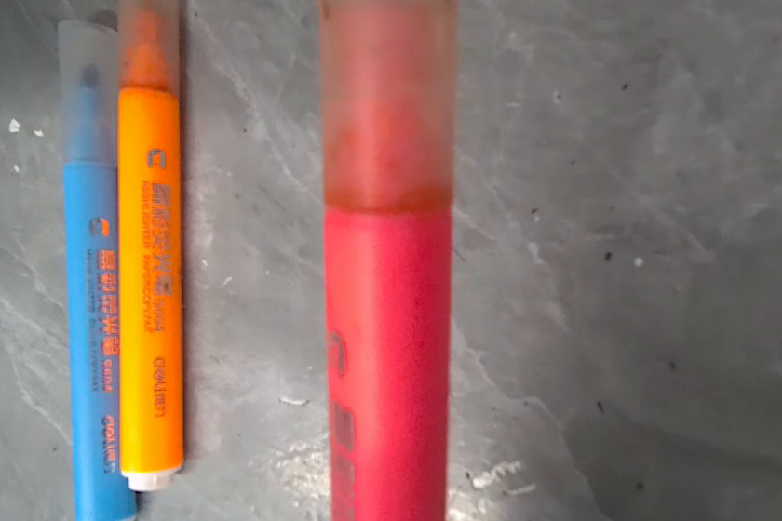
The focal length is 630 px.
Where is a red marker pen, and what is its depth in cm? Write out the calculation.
Position in the image: (408, 181)
Edges: (329, 343), (448, 343)
Apparent span = 448 - 329 = 119 px
Physical span: about 1.3 cm
Depth = focal length * physical span / apparent span = 630 * 1.3 / 119 = 6.9 cm
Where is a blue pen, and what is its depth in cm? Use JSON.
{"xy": [85, 42], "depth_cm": 17.4}
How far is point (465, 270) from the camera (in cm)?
14.1
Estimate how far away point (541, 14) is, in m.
0.134
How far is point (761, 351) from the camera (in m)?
0.120
